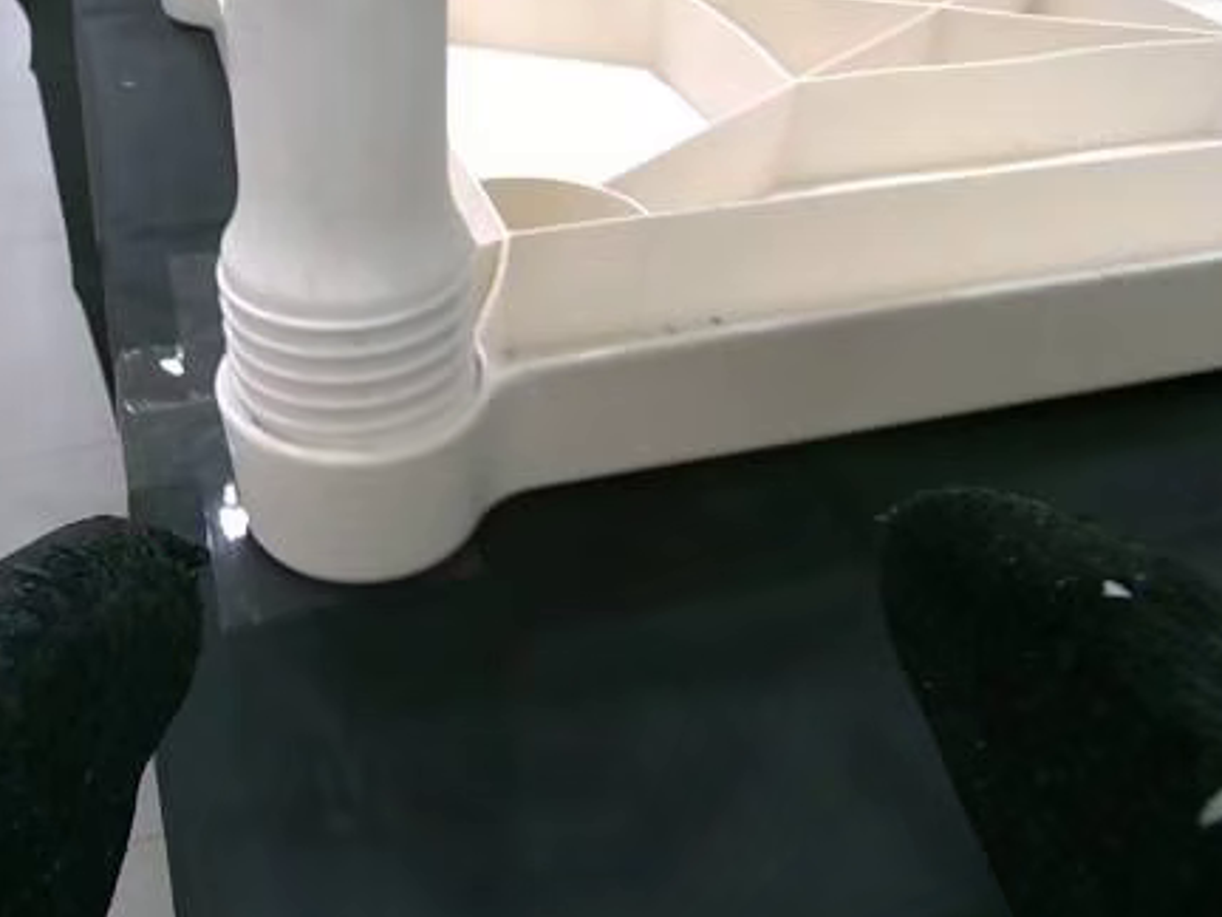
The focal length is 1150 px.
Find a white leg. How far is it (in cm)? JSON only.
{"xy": [346, 386], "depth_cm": 19.4}
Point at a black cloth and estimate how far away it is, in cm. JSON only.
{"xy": [572, 825], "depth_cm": 18.0}
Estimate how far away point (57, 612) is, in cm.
7.8
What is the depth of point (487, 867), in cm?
17.5
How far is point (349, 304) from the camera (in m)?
0.19
